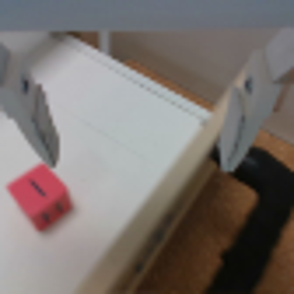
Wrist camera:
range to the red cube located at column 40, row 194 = 0.288 m
